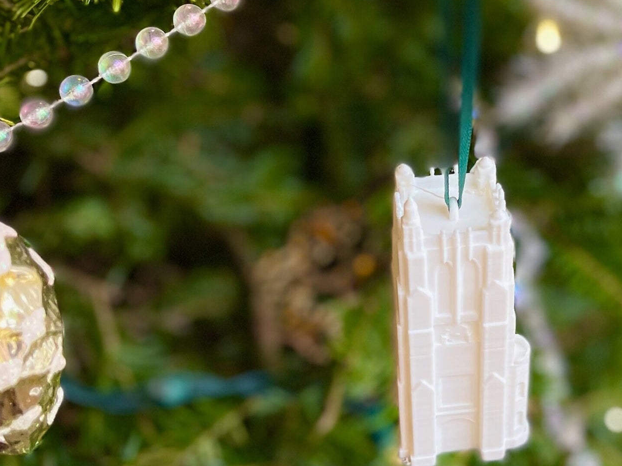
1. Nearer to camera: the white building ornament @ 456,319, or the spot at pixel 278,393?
The white building ornament @ 456,319
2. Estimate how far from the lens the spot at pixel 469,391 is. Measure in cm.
About 30.9 centimetres
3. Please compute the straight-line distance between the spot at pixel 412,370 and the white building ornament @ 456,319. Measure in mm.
About 16 millimetres
